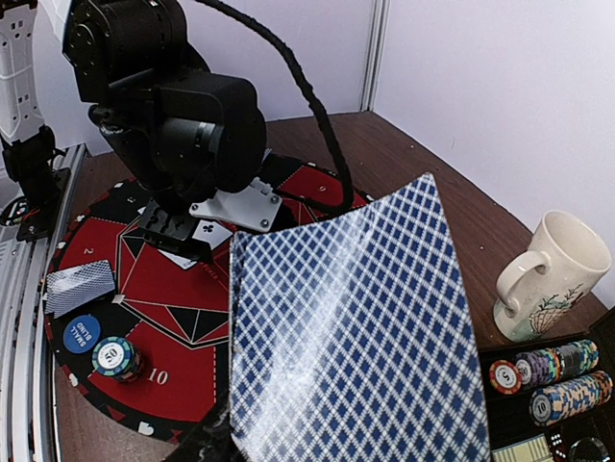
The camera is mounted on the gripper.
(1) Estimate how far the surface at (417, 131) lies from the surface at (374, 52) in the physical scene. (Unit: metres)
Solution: 0.247 m
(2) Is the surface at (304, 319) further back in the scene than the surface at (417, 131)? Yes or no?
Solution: No
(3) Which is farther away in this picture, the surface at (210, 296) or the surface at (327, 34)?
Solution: The surface at (327, 34)
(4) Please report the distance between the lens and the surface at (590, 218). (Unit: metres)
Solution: 0.374 m
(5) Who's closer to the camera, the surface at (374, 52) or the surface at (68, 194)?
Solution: The surface at (68, 194)
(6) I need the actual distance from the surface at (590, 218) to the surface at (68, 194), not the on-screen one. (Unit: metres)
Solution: 0.849 m
